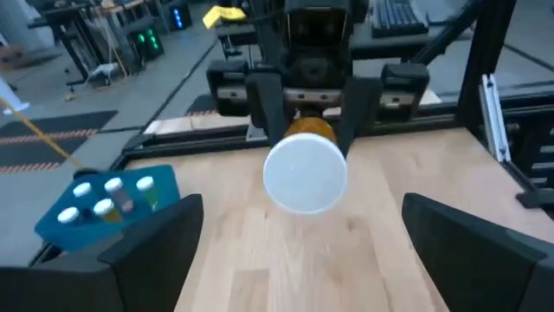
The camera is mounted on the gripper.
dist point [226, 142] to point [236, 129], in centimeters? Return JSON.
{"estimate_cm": 4.9}
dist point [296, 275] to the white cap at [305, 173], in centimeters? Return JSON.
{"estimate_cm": 25.4}
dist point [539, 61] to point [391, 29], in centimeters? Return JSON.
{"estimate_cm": 268.9}
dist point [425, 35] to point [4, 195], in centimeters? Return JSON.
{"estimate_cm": 289.6}
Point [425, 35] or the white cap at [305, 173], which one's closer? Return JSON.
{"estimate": "white cap at [305, 173]"}
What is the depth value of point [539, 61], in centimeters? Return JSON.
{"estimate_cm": 251.3}
